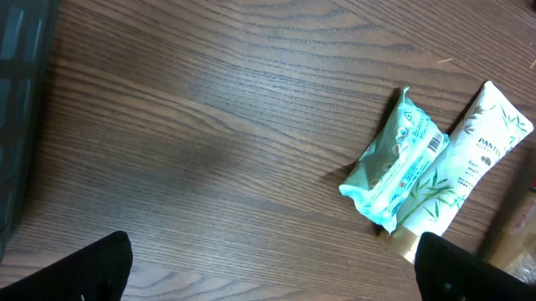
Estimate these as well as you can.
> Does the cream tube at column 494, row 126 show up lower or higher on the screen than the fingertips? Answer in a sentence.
The cream tube at column 494, row 126 is higher in the 2D image.
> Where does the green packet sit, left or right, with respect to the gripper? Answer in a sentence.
The green packet lies to the gripper's right.
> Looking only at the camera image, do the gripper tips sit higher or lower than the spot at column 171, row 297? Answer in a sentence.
The gripper tips are higher in the camera image.
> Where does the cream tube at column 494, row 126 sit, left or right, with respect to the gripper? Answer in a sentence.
The cream tube lies to the gripper's right.
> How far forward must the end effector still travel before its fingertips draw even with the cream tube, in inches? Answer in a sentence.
Projected onto the approach axis, the distance from the fingertips to the cream tube comes to 7.9 in.
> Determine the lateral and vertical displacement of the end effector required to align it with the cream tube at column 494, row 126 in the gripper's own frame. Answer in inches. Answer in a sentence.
The in-plane displacement from the gripper axis to the cream tube at column 494, row 126 amounts to 9.6 in to the right and 1.2 in down.
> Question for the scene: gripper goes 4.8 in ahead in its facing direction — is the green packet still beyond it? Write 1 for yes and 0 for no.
1
